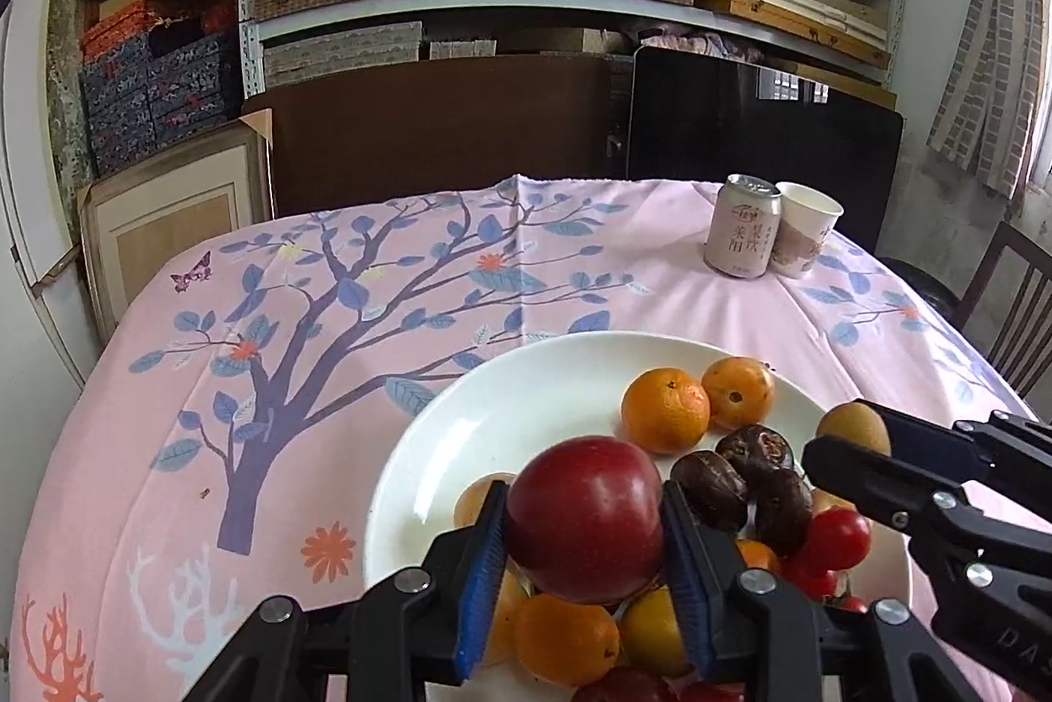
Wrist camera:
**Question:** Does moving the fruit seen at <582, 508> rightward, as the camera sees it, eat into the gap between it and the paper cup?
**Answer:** Yes

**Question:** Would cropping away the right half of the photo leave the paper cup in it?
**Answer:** No

